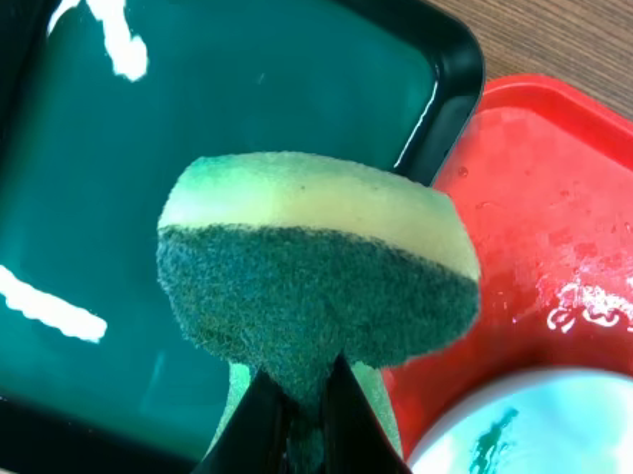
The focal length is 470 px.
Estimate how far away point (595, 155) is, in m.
0.236
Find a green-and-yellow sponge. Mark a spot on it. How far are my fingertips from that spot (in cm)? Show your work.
Where the fingertips would meet: pixel (302, 382), depth ≈ 9.5 cm
Green-and-yellow sponge: pixel (321, 274), depth ≈ 7.7 cm
Ahead = object depth − fingertip depth = 7.7 − 9.5 = -1.8 cm
Right of the fingertips ≈ 0.3 cm
Down from the fingertips ≈ -2.4 cm
Straight-line distance = √(ahead² + right² + down²) = √((-1.8)² + 0.3² + (-2.4)²) = 3.0 cm
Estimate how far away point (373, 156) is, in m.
0.229
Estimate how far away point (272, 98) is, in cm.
21.9
